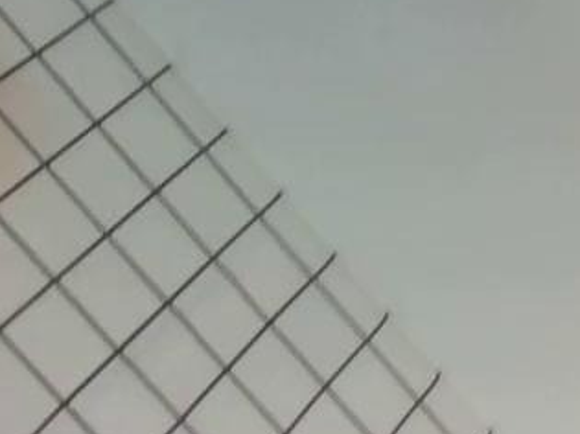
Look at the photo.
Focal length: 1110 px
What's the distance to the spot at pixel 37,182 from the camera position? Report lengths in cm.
53.4

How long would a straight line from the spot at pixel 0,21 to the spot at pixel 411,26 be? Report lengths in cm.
20.2

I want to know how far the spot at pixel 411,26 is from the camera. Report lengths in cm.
49.5

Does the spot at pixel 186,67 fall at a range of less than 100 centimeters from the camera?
yes

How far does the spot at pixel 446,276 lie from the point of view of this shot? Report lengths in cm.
58.4

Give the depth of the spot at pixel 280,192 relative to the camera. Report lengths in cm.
60.1

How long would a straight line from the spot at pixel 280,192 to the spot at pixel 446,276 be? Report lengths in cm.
9.8

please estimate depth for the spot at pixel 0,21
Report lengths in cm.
54.1

